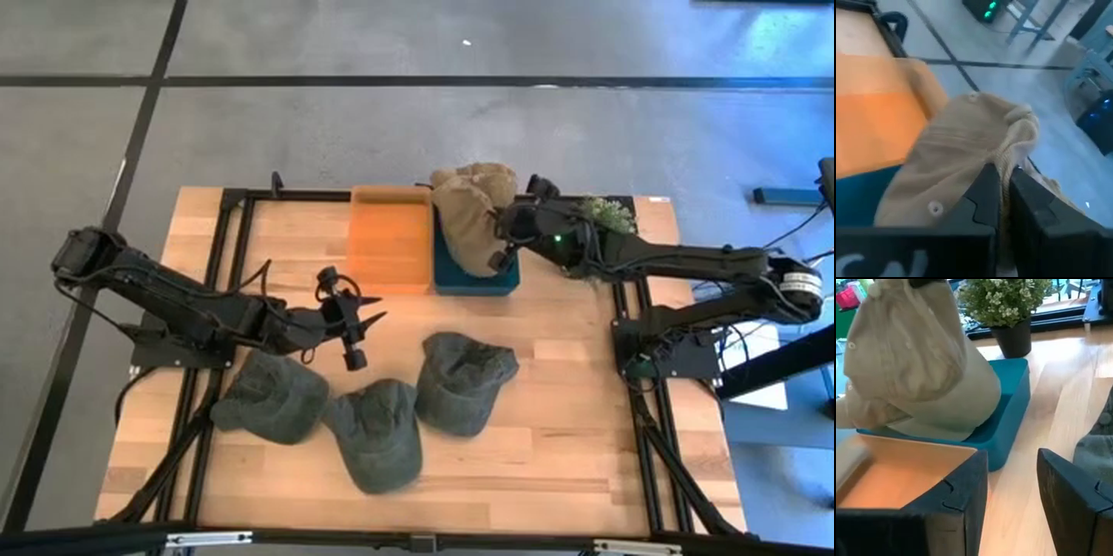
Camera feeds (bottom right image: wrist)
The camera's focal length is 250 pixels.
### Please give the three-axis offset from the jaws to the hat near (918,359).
left: 8.6 cm, up: 2.4 cm, forward: 18.9 cm

